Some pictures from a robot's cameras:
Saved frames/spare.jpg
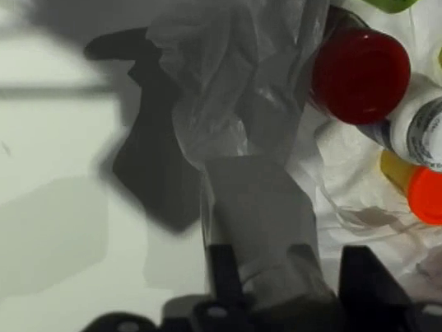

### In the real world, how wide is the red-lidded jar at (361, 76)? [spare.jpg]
4.5 centimeters.

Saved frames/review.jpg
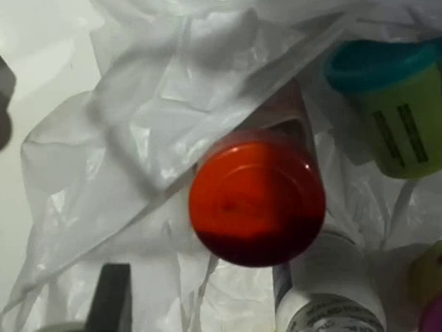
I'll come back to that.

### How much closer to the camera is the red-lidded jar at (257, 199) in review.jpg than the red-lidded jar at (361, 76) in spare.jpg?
9.1 centimeters.

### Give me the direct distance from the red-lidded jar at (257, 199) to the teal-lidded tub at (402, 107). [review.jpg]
8.9 centimeters.

